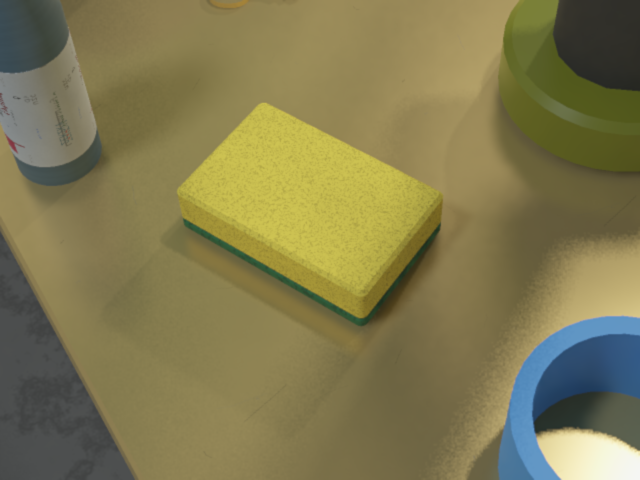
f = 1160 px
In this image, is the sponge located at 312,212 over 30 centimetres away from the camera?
yes
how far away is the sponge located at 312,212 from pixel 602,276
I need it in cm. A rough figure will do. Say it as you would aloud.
fourteen centimetres
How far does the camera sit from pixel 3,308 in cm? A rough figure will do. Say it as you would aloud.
one hundred forty-three centimetres
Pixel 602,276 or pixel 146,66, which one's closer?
pixel 602,276
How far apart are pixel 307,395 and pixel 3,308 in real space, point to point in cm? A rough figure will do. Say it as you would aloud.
one hundred centimetres
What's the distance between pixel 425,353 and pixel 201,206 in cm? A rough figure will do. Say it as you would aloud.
twelve centimetres
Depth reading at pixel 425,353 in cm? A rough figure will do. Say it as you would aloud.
fifty-one centimetres
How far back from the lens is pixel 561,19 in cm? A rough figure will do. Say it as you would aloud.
fifty-five centimetres
